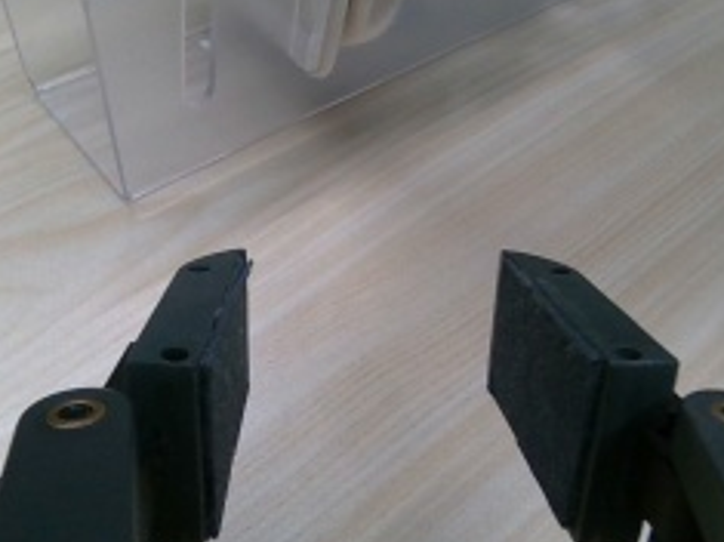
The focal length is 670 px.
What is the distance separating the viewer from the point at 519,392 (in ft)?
0.343

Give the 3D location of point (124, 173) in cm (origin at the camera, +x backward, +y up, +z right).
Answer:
(-19.4, 2.8, -6.9)

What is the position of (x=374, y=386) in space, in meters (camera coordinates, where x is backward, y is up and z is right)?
(-0.176, -0.031, 0.003)

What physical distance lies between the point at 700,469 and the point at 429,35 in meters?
0.215

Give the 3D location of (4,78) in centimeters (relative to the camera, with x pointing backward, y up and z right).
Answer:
(-23.2, 6.8, -12.6)

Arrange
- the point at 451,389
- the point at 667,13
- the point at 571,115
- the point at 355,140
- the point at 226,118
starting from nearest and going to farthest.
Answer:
the point at 451,389, the point at 226,118, the point at 355,140, the point at 571,115, the point at 667,13

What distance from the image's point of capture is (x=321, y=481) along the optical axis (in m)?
0.158

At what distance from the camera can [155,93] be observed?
0.182 meters

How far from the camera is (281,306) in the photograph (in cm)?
18.8

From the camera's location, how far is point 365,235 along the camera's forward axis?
0.209 meters

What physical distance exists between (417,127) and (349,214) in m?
0.051

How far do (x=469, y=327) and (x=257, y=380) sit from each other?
0.204 feet

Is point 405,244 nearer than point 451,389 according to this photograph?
No

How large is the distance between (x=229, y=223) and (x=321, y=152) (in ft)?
0.145

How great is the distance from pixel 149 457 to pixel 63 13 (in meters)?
0.189

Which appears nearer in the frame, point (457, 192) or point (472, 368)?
point (472, 368)

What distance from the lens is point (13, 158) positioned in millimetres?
210

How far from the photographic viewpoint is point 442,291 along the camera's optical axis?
199 millimetres

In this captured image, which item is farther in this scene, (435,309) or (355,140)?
(355,140)

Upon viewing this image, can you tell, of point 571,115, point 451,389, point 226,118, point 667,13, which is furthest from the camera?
point 667,13

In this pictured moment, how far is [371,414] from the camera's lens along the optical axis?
171mm

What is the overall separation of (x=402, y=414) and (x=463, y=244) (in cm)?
6.3

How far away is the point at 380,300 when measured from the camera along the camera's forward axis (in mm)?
194
